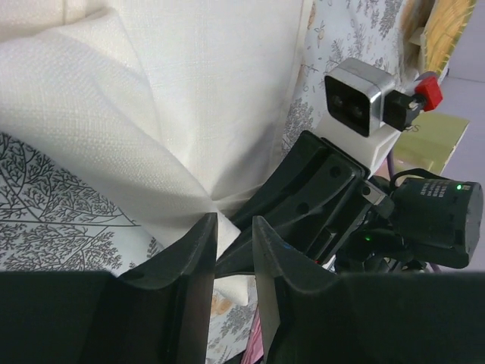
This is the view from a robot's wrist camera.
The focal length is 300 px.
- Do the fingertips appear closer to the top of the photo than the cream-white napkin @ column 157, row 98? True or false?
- false
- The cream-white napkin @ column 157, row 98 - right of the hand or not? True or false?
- false
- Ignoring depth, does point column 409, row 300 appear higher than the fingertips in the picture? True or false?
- false
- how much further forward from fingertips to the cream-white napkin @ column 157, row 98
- approx. 1.9 inches
